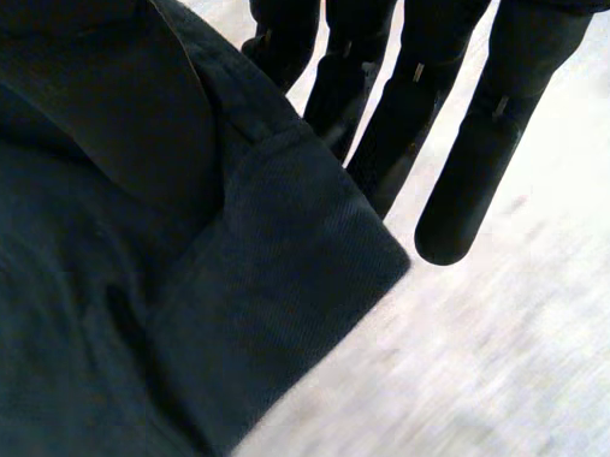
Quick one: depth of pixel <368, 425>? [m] 0.503
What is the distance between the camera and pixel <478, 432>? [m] 0.501
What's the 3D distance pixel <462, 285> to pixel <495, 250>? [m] 0.067
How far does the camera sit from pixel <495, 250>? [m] 0.597
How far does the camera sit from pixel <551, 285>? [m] 0.574
